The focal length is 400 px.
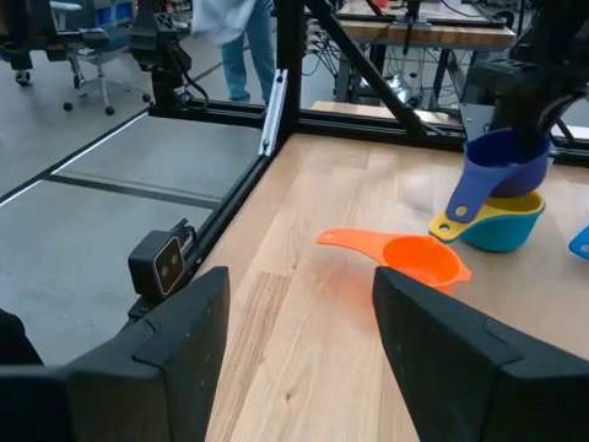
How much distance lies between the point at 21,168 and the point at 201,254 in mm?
2349

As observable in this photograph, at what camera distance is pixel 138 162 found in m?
2.33

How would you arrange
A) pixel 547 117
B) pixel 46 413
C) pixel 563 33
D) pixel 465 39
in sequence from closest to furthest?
1. pixel 46 413
2. pixel 563 33
3. pixel 547 117
4. pixel 465 39

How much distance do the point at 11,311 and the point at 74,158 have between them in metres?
1.26

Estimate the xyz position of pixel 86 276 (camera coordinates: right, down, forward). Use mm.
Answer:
(-813, 217, 1503)

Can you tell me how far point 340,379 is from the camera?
1.032ft

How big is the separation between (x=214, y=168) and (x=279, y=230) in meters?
1.90

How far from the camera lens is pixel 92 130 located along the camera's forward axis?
271.0 cm

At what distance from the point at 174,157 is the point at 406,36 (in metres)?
1.46

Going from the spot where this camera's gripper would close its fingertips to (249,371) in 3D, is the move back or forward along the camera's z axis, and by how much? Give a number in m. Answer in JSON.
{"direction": "forward", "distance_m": 0.206}

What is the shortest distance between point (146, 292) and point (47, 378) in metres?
0.34

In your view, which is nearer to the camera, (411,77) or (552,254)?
(552,254)

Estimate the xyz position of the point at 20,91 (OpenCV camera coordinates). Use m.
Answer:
(-2.434, -1.149, 3.359)

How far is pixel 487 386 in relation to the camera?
65mm

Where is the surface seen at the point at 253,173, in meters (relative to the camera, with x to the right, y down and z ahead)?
(-0.061, -0.069, 0.584)

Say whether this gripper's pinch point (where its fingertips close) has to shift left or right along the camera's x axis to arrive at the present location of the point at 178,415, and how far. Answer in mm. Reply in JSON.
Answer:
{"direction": "left", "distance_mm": 22}

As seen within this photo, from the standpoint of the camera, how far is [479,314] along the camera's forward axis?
0.08 m

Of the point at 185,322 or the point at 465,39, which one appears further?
the point at 465,39

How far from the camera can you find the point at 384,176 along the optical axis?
0.60 m

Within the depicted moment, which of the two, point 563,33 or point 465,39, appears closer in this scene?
point 563,33

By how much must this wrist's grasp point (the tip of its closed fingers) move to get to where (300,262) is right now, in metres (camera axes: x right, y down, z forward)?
(0.001, 0.025, 0.319)

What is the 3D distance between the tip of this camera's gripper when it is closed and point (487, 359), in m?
0.05

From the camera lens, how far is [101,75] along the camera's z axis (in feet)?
10.61

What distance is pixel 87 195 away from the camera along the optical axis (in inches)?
78.60

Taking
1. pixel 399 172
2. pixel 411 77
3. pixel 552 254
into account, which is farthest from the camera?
pixel 411 77

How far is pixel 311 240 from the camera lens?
46.2 cm

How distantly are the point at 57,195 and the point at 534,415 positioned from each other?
91.11 inches
